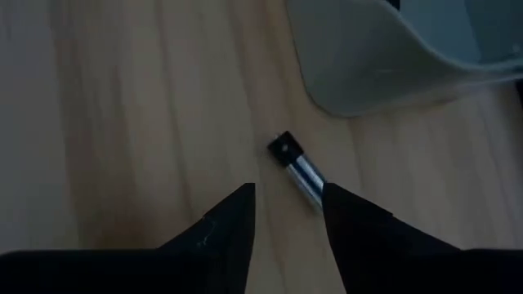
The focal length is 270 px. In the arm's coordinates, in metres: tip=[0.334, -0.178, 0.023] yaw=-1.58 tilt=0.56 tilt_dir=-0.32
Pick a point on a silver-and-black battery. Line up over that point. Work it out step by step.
Silver-and-black battery: pixel (296, 167)
Going straight down, the gripper lands at: (273, 194)
Offset right in the picture ≈ 0.012 m
Offset up in the picture ≈ 0.014 m
Picture right, in the arm's axes = (cos(yaw), sin(yaw)) = (cos(-1.58), sin(-1.58)) = (-0.009, -1.000)
Picture up, in the arm's axes = (-sin(yaw), cos(yaw)) = (1.000, -0.009)
Move = offset right × picture right + offset up × picture up = 0.012 × (-0.009, -1.000) + 0.014 × (1.000, -0.009) = (0.014, -0.012) m
Goal = tip + move = (0.334, -0.178) + (0.014, -0.012) = (0.348, -0.190) m
Length of the move = √(0.014² + (-0.012)²) = 0.018 m
Lined up already (within 0.02 m)? 0.018 < 0.02, so yes
